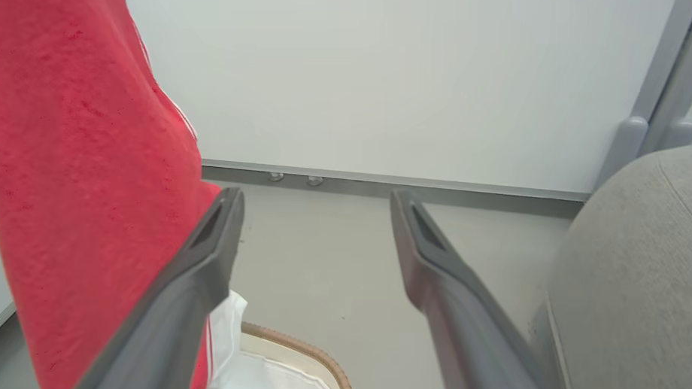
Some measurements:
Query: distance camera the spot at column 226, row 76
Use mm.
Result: 701 mm.
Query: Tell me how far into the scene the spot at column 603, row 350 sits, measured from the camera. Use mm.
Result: 360 mm.
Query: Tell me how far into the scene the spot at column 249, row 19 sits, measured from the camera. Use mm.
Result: 620 mm.
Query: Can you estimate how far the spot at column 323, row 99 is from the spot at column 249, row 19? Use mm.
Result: 198 mm.
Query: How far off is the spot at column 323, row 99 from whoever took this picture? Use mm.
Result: 695 mm.
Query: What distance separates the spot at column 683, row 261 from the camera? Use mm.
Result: 304 mm.
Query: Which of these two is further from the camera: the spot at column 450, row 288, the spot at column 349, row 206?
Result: The spot at column 349, row 206.
